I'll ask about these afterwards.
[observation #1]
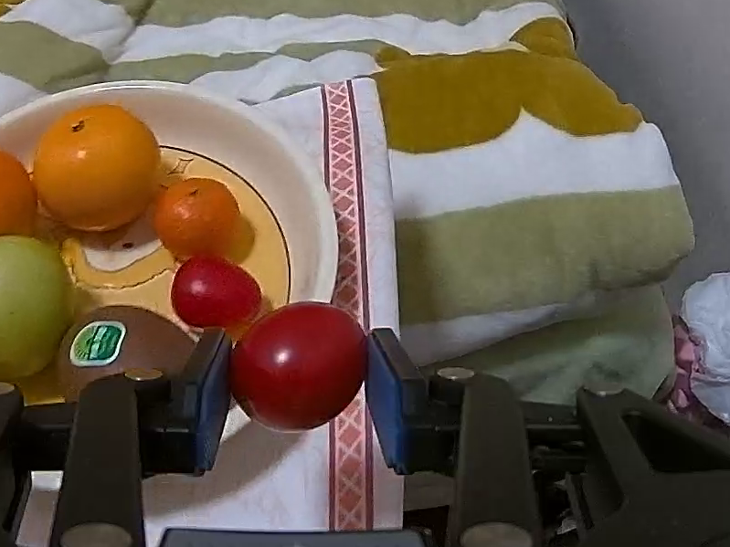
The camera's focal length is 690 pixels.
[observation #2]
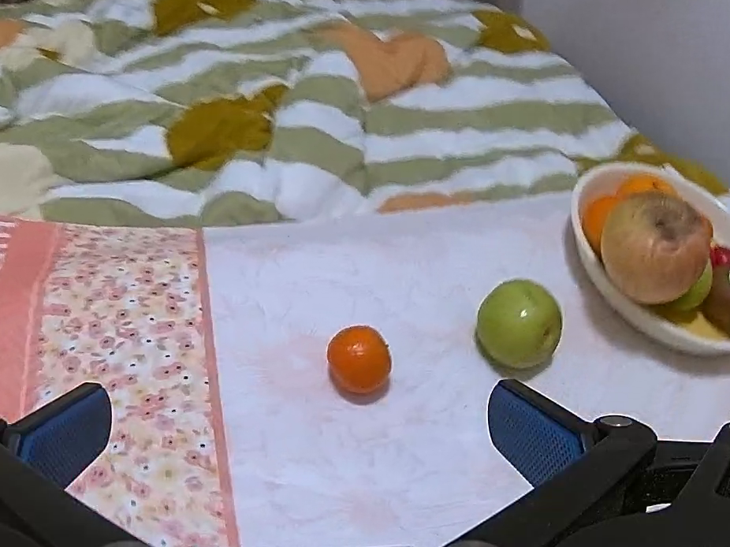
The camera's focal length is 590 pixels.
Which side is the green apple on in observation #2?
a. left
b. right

b.

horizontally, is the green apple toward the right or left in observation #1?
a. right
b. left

b.

